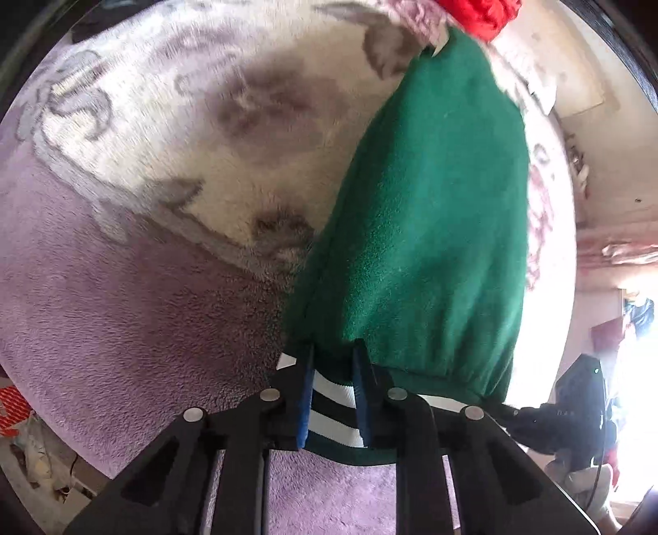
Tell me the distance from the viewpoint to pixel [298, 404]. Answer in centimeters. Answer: About 7.4 centimeters.
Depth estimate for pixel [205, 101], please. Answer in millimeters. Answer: About 185 millimeters.
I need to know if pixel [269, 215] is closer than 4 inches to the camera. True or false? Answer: False.
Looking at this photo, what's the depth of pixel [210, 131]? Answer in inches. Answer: About 7.5 inches.
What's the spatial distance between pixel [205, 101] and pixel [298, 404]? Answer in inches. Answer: About 10.8 inches.
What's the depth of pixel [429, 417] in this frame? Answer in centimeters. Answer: About 6.3 centimeters.
